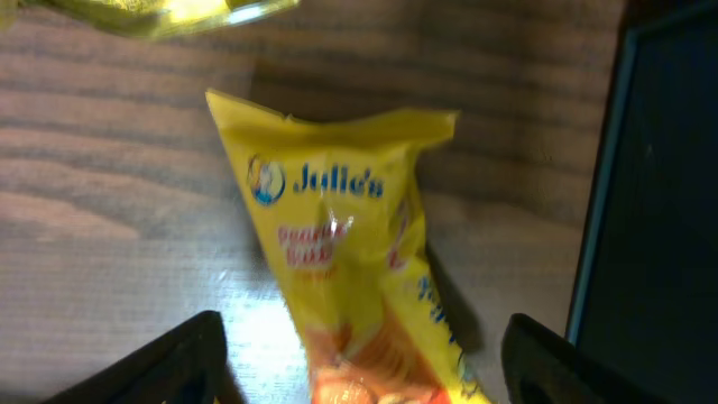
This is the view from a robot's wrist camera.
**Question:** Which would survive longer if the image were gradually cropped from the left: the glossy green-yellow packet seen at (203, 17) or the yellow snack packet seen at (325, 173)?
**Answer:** the yellow snack packet

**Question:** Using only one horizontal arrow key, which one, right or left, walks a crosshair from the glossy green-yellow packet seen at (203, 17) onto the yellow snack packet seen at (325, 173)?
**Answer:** right

